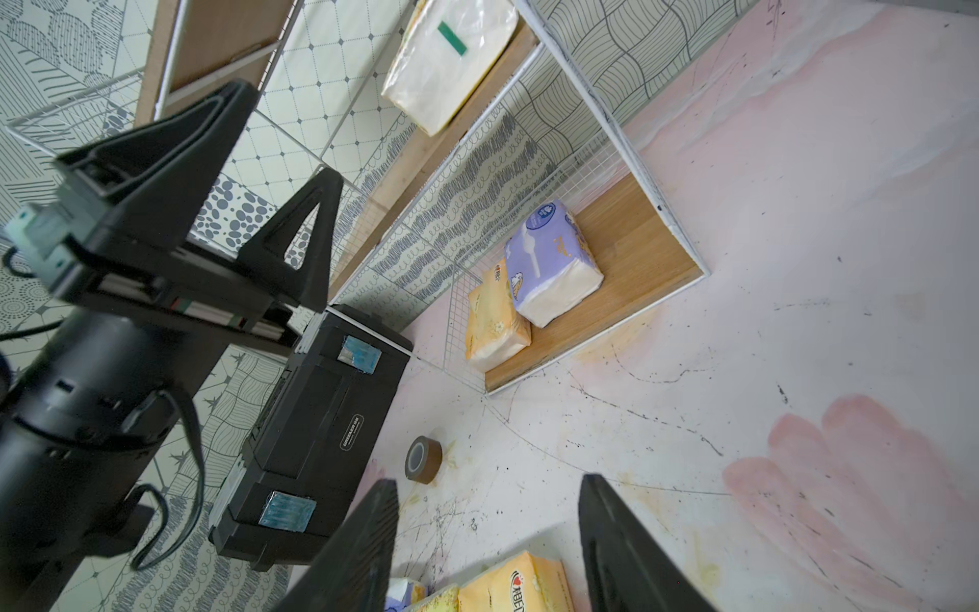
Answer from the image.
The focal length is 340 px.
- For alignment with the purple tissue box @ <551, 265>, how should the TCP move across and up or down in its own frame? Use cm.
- 7.2 cm to the right, 5.4 cm down
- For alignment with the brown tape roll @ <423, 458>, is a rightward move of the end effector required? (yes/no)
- no
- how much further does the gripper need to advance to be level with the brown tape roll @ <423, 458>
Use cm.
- about 27.2 cm
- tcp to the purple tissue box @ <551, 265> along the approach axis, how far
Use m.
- about 0.300 m
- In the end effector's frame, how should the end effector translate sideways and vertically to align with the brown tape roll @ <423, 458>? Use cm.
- 8.8 cm to the left, 31.1 cm down
